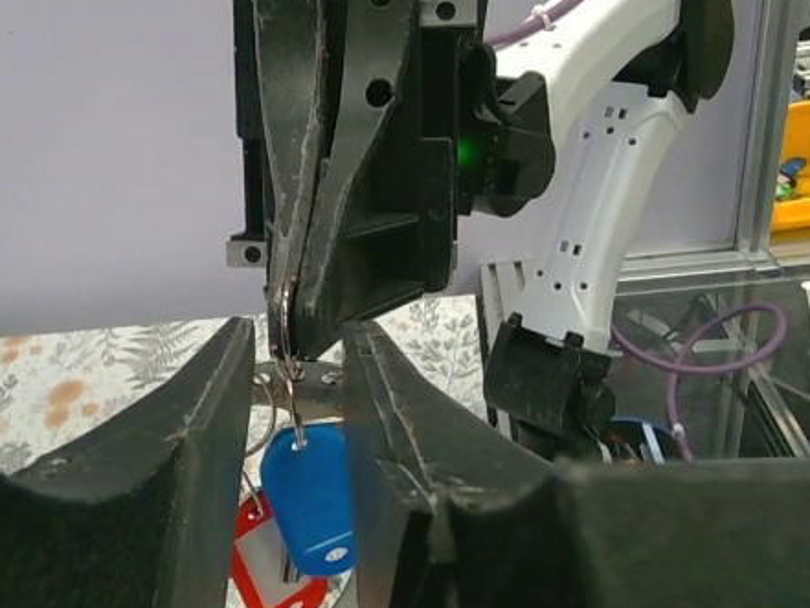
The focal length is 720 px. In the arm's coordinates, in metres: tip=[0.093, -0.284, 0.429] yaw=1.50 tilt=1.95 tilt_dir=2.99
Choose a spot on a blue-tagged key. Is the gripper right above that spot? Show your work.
Blue-tagged key: at (316, 502)
Spot straight below the gripper: (310, 403)
Offset right in the picture ≈ -0.001 m
Offset up in the picture ≈ -0.015 m
Picture right, in the arm's axes = (cos(yaw), sin(yaw)) = (cos(1.50), sin(1.50)) = (0.071, 0.997)
Picture up, in the arm's axes = (-sin(yaw), cos(yaw)) = (-0.997, 0.071)
Move = offset right × picture right + offset up × picture up = -0.001 × (0.071, 0.997) + (-0.015) × (-0.997, 0.071) = (0.015, -0.002) m
Target = tip + move = (0.093, -0.284) + (0.015, -0.002) = (0.108, -0.286) m
Distance to move = √(0.015² + (-0.002)²) = 0.015 m
Lined up (within 0.02 m)? 0.015 < 0.02, so yes
